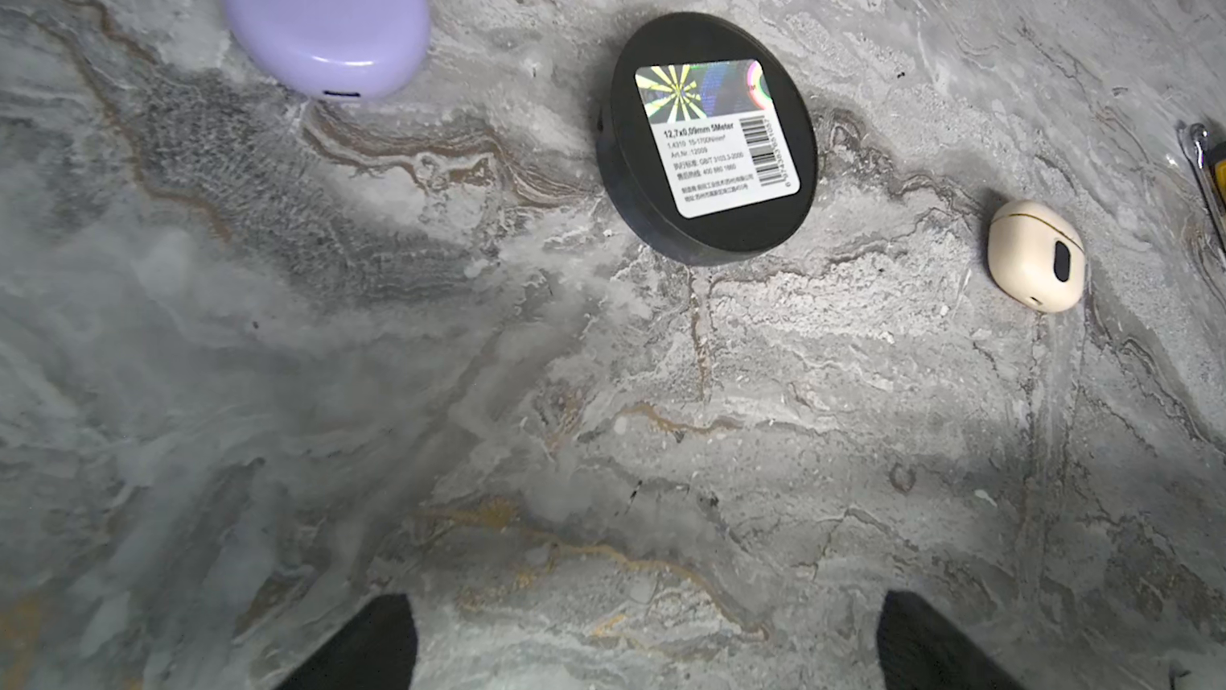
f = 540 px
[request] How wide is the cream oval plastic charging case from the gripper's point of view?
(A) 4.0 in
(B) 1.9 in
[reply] B
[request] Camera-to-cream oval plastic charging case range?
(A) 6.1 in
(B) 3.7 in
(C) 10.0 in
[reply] C
